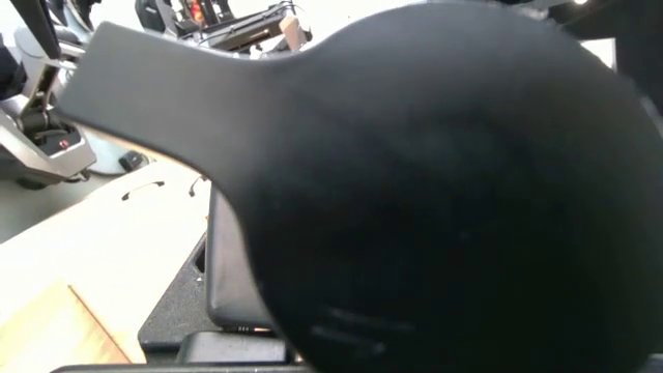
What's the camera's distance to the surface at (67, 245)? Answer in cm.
59.1 centimeters, roughly.
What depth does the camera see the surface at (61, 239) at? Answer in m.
About 0.644 meters from the camera.
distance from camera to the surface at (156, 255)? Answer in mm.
Roughly 548 millimeters.
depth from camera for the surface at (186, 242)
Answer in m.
Its depth is about 0.544 meters.
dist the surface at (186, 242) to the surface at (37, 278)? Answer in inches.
I'd say 8.2 inches.
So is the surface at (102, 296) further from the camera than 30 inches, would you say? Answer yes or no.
No
